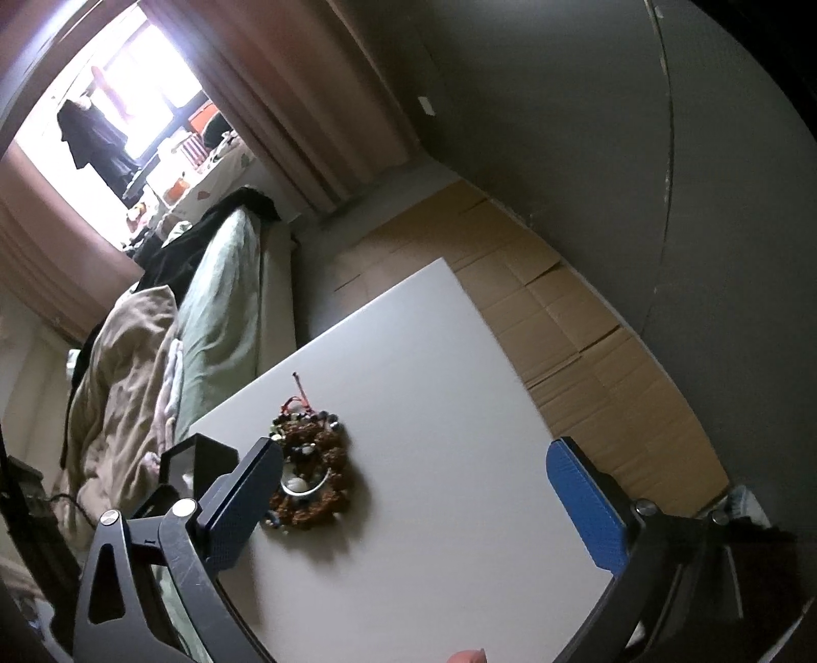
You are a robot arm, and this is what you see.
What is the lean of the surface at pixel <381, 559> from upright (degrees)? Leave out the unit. 90
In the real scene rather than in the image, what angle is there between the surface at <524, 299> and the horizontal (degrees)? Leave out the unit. 1
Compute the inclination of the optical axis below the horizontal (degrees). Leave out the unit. 47
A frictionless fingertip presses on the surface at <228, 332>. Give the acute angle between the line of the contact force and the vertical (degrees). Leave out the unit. 85
